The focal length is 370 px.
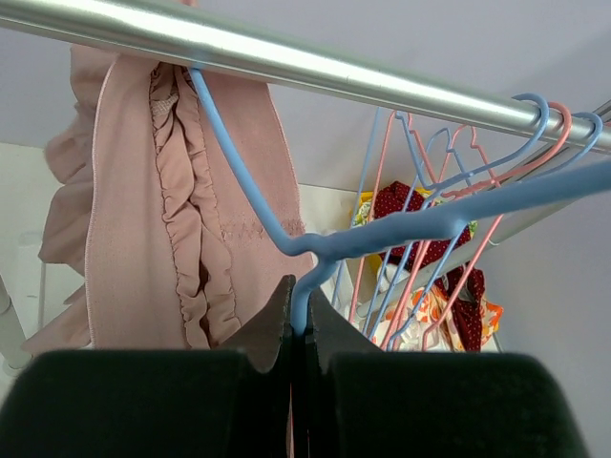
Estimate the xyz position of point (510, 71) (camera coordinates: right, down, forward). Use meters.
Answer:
(0.348, -0.276, 0.630)

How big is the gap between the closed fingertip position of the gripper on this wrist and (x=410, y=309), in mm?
554

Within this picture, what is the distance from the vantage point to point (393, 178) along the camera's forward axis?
2.900 ft

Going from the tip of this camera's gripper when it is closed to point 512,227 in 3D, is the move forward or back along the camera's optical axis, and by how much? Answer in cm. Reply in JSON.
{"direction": "forward", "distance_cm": 28.2}

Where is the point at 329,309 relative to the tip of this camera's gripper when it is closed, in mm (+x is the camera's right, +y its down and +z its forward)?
(8, 2, -47)

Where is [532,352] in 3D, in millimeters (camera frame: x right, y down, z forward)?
(542, 289, 885)

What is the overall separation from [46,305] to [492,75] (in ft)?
2.60

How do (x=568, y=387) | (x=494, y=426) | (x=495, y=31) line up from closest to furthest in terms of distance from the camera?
(x=494, y=426), (x=495, y=31), (x=568, y=387)

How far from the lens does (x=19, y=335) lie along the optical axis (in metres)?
0.36

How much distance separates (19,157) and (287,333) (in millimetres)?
713

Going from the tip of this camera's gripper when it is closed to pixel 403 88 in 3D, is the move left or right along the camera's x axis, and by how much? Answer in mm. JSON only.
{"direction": "right", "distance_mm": 47}

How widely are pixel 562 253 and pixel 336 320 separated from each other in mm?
940

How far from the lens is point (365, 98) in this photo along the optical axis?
0.17 metres

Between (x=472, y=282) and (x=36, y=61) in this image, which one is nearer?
(x=36, y=61)

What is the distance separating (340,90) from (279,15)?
386 mm

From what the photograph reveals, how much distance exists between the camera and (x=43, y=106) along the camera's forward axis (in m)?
0.55

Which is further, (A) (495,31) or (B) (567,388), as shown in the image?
(B) (567,388)

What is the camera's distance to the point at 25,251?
1.760 feet

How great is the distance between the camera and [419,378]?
3.2 cm

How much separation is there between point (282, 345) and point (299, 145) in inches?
26.55

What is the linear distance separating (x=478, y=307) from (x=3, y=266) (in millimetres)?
854

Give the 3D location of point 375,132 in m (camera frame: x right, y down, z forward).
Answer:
(0.132, -0.193, 0.714)

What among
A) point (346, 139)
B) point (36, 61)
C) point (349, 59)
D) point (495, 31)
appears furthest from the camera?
point (346, 139)

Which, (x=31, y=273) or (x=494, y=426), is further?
(x=31, y=273)

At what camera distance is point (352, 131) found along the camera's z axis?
2.324 feet

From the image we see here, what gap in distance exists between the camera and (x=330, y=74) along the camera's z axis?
0.507 ft

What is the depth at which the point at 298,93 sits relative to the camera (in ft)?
1.98
